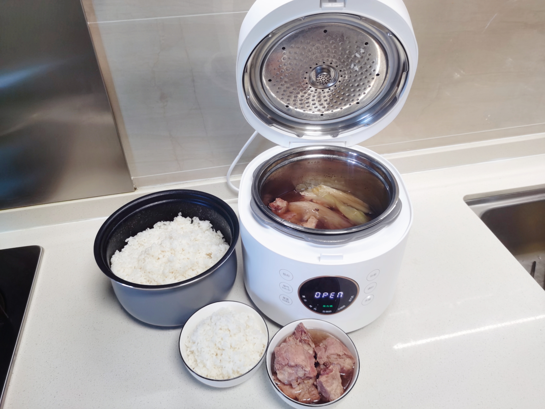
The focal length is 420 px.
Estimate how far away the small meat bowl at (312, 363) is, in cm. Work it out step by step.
Opposite edges: (266, 362), (359, 362)
Actual size ≈ 12.9 cm
Apparent size = 359 − 266 = 93 px
Distance = focal length × actual size / apparent size = 420 × 12.9 / 93 = 58.3 cm
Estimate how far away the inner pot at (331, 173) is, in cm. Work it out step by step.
Opposite edges: (251, 195), (399, 195)
Actual size ≈ 23.9 cm
Apparent size = 399 − 251 = 148 px
Distance = focal length × actual size / apparent size = 420 × 23.9 / 148 = 67.8 cm
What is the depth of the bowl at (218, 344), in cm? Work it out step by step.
Opposite edges: (178, 344), (267, 344)
Actual size ≈ 13.0 cm
Apparent size = 267 − 178 = 89 px
Distance = focal length × actual size / apparent size = 420 × 13.0 / 89 = 61.3 cm
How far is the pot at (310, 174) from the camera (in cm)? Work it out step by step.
Opposite edges: (251, 201), (400, 201)
Actual size ≈ 24.2 cm
Apparent size = 400 − 251 = 149 px
Distance = focal length × actual size / apparent size = 420 × 24.2 / 149 = 68.2 cm
